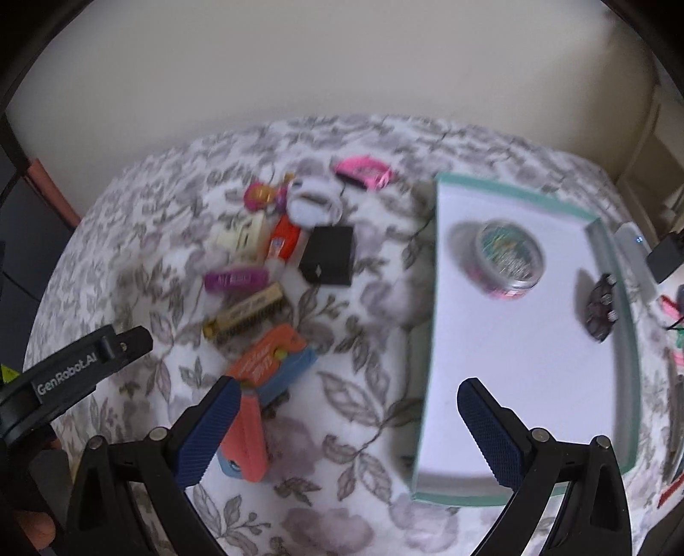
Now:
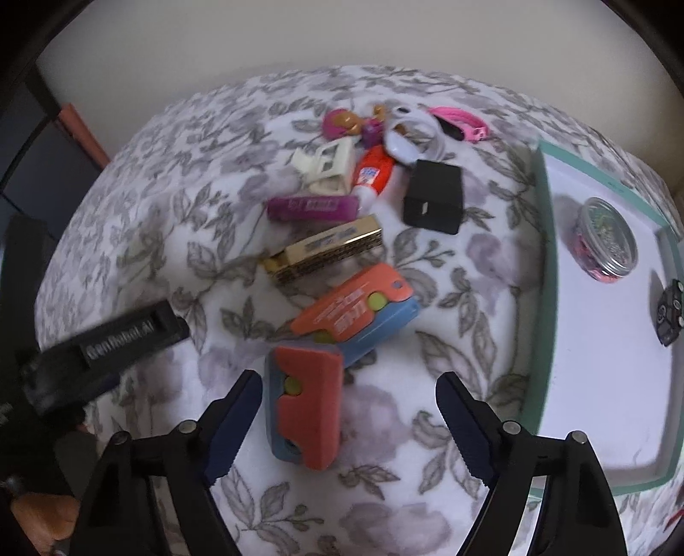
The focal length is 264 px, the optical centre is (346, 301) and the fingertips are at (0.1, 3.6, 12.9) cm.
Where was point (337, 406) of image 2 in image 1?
[260, 434]
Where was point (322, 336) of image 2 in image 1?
[245, 383]
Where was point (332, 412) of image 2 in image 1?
[257, 439]
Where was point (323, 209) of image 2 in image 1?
[241, 283]
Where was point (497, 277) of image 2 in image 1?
[388, 318]
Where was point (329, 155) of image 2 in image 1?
[248, 230]
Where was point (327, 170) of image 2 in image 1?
[245, 245]
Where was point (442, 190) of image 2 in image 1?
[333, 251]
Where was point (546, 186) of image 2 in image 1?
[438, 221]
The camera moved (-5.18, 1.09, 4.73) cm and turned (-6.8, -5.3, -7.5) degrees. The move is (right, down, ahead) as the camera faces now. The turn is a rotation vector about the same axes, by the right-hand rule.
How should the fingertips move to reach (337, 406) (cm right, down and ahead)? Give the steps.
Same point in image 1: (260, 434)
Lens distortion: too large to triangulate
Estimated depth ~ 12.6 cm
Right of the camera ~ -0.5 cm
Down from the camera ~ 5.3 cm
Offset = (right, down, depth) - fingertips = (-0.5, 5.3, 12.6) - (0.1, 3.6, 12.9) = (-0.6, 1.7, -0.3) cm
Is that point where the fingertips would close? maybe
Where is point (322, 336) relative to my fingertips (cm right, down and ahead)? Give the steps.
Same point in image 1: (245, 383)
Lens distortion: too large to triangulate
Estimated depth ~ 14.6 cm
Right of the camera = (x - centre x) * depth / focal length = (322 - 346) * 14.6 / 264 = -1.3 cm
Down from the camera = (y - centre y) * depth / focal length = (336 - 301) * 14.6 / 264 = 1.9 cm
Offset = (right, down, depth) - fingertips = (-1.3, 1.9, 14.6) - (0.1, 3.6, 12.9) = (-1.4, -1.7, 1.7) cm
Is that point where the fingertips would close? no
